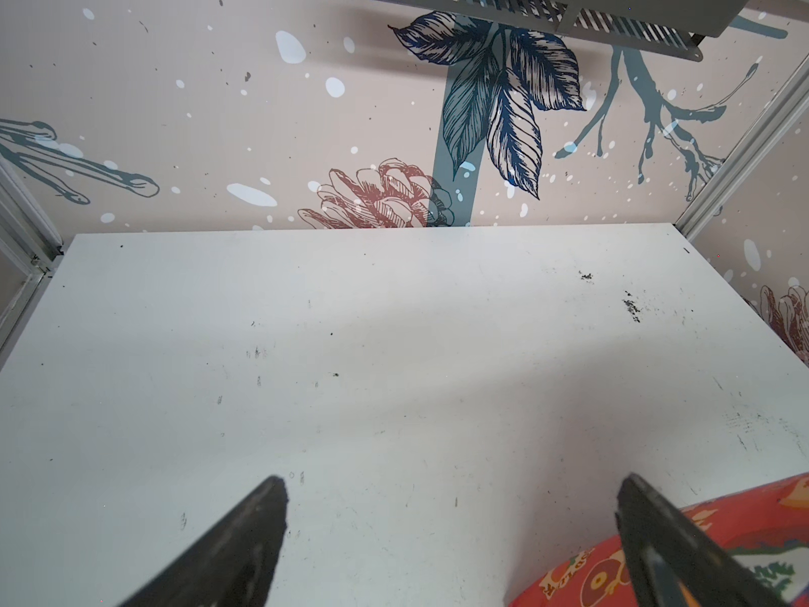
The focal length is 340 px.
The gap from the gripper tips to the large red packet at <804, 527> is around 0.191 m.
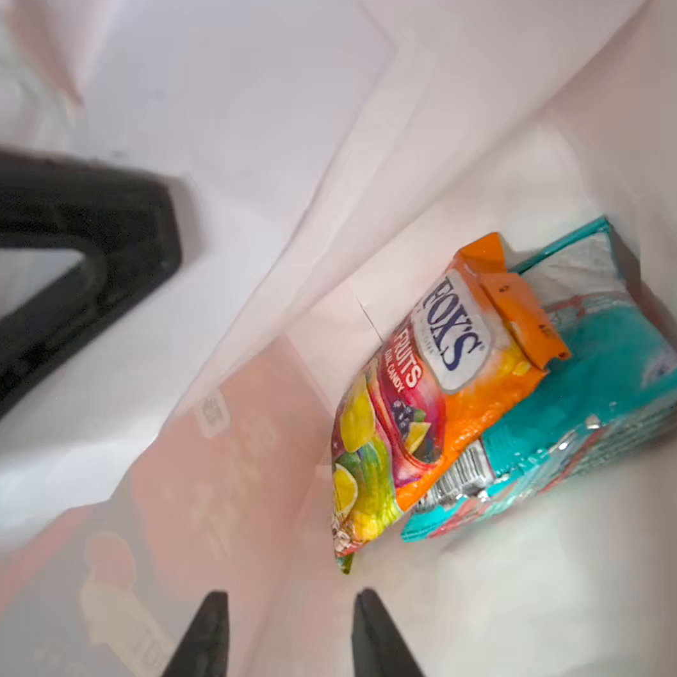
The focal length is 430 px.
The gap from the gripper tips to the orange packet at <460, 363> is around 0.118 m.
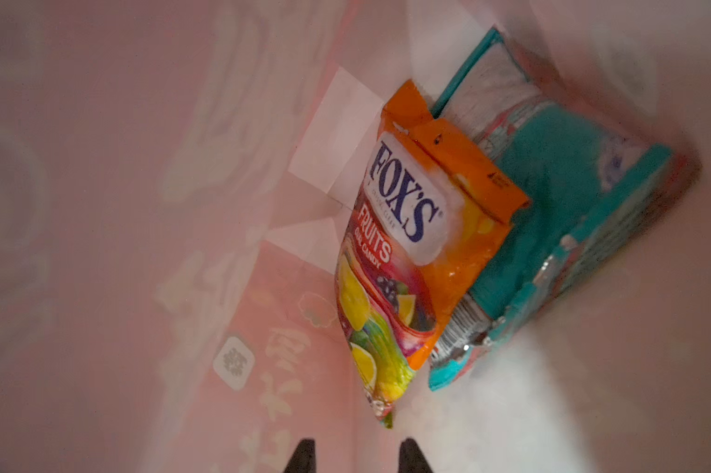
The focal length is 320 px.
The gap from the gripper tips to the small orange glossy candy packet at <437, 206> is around 0.107 m.
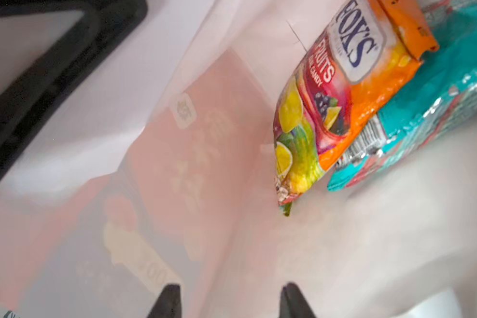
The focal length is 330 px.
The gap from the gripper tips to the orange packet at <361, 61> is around 0.136 m.
